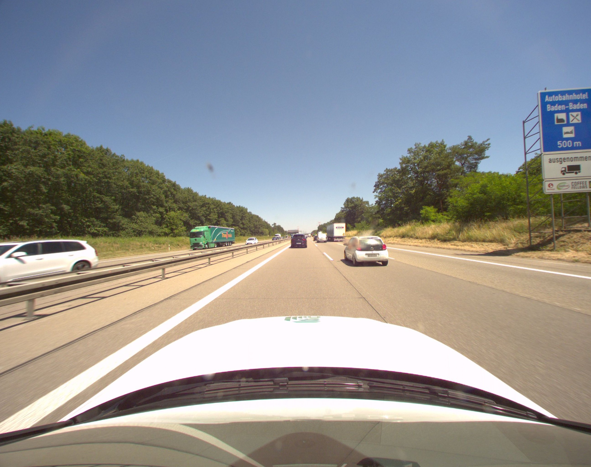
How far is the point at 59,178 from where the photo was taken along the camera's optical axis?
108 ft

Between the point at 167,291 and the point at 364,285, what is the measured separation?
223 inches

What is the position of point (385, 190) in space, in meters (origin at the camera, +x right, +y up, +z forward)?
(24.03, 11.62, 62.16)

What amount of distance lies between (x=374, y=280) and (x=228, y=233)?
151 feet

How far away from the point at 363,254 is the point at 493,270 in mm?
5060

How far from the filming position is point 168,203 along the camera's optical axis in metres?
59.5

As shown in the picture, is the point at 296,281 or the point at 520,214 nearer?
the point at 296,281

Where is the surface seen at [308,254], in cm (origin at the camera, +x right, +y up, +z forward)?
(69, -175, 1743)

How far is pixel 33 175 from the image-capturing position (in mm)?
31116

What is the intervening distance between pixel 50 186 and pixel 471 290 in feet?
192

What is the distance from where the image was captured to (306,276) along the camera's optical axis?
27.1ft

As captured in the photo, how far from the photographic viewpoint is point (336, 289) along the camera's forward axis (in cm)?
602

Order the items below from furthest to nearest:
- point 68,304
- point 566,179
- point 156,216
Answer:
1. point 156,216
2. point 566,179
3. point 68,304

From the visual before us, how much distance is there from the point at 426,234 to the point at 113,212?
63319 millimetres

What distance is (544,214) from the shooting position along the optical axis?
54.0 feet

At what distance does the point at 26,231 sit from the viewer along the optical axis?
31.9 m

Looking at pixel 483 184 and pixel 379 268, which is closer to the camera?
pixel 379 268

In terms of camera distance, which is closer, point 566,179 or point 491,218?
point 566,179

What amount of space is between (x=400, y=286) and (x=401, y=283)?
0.41 meters

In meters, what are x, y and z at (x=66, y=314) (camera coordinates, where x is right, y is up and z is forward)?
(-4.87, -1.68, 4.61)

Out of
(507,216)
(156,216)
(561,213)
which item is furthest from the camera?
(156,216)

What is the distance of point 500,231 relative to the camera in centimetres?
1759

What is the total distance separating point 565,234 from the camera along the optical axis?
1333 cm
